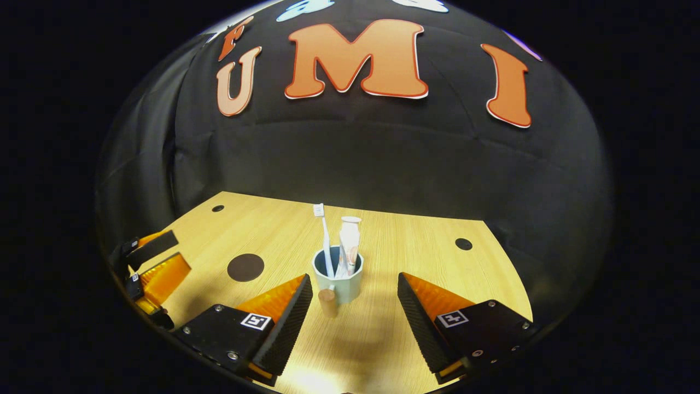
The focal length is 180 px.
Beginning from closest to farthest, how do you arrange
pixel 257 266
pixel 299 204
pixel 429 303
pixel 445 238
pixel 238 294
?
pixel 429 303 → pixel 238 294 → pixel 257 266 → pixel 445 238 → pixel 299 204

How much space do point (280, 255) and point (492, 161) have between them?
609mm

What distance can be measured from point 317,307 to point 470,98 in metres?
0.596

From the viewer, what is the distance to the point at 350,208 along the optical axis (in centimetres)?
58.7

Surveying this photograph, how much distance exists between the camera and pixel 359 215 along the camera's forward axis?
54.7cm

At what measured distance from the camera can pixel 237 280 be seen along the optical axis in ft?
0.912

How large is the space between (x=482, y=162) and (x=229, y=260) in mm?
706

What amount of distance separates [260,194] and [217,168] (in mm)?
320

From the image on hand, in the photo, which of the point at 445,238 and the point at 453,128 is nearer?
the point at 453,128

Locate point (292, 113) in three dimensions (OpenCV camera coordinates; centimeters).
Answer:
(-16.8, -28.9, 42.4)

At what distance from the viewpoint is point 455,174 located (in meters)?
0.413

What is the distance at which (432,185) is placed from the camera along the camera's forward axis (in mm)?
456

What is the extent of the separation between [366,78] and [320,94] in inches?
5.16

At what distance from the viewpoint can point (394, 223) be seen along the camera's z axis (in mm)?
510

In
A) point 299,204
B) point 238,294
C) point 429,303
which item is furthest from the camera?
point 299,204

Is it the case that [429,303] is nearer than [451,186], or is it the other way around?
[429,303]

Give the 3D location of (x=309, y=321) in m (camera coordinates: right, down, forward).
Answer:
(-0.071, 0.233, 0.227)

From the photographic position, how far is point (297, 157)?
0.516 m

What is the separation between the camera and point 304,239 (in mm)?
430

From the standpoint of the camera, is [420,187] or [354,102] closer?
[354,102]

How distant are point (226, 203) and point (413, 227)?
2.270 ft

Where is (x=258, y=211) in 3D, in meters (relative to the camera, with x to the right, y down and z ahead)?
(-0.319, 0.039, 0.540)

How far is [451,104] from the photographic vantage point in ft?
0.978
